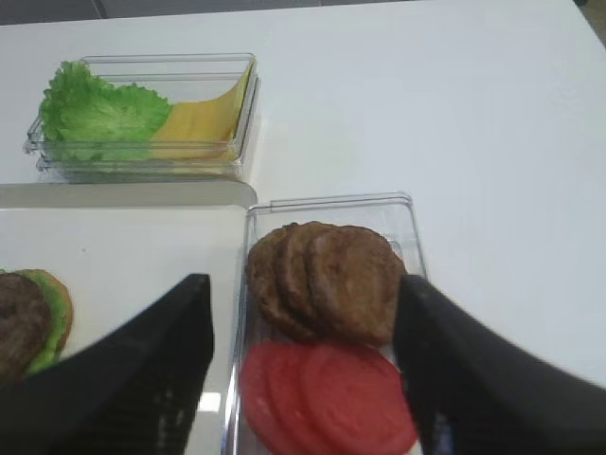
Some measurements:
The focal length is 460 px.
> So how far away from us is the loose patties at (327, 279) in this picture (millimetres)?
311
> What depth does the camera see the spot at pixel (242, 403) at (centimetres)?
27.1
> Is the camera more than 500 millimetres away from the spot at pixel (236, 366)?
No.
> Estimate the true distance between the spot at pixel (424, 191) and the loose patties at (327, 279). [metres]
0.167
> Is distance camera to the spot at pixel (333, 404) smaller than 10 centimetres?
No.
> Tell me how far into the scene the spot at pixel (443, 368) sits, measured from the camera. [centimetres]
8.9
